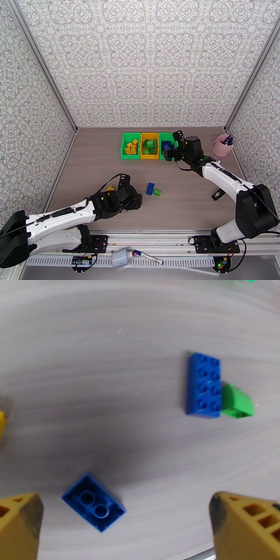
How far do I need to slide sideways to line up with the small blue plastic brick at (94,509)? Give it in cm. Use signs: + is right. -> -2.6
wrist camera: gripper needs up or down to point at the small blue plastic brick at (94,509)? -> down
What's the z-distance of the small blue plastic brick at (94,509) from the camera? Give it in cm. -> 14.6
